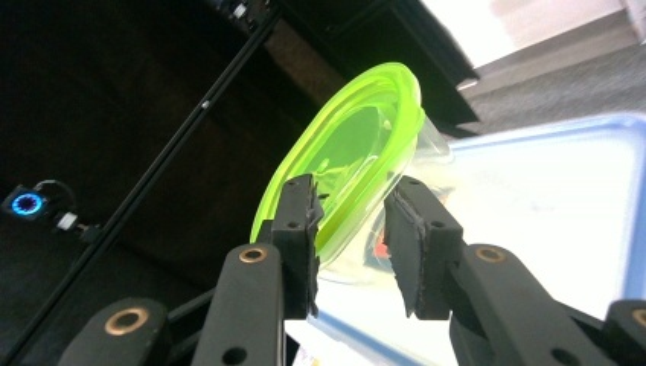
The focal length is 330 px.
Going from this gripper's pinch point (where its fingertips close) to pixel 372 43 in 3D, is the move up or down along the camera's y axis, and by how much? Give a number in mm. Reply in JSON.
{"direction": "up", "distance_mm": 461}

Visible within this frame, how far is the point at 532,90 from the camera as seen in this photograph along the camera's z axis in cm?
134.0

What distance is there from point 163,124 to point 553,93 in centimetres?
141.5

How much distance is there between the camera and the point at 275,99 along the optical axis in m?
1.254

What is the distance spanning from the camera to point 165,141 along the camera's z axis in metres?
1.061

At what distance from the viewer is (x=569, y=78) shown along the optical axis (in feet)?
4.089

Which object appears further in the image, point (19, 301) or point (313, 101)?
point (313, 101)

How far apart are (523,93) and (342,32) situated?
0.824 m

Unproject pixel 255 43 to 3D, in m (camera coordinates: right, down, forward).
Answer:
(-0.222, -0.460, 1.092)

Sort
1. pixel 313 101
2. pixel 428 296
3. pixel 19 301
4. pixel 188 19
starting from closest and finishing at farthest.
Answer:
pixel 428 296 → pixel 19 301 → pixel 188 19 → pixel 313 101

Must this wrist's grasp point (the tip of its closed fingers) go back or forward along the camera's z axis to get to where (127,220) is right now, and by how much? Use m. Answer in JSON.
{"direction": "forward", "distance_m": 0.869}

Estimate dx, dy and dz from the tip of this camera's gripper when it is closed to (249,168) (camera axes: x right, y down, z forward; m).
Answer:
(-0.279, -0.058, 1.112)

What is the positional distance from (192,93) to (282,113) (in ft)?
1.086

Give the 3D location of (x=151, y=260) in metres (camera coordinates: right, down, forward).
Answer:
(-0.562, 0.255, 1.085)

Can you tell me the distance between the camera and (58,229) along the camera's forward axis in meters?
0.911

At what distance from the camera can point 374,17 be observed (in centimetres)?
100.1

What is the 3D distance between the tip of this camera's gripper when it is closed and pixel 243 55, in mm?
1096

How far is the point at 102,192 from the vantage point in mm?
982

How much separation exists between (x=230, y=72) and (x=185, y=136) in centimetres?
25.6

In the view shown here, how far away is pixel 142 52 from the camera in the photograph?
3.328 feet

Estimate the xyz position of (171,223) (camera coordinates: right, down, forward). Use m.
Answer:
(-0.507, 0.137, 1.109)

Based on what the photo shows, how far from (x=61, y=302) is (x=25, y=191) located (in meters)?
0.321

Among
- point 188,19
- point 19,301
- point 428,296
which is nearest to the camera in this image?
point 428,296

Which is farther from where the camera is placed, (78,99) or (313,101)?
(313,101)

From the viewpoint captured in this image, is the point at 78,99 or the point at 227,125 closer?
the point at 78,99

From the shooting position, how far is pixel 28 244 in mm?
900

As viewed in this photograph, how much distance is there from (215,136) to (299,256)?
1156 mm
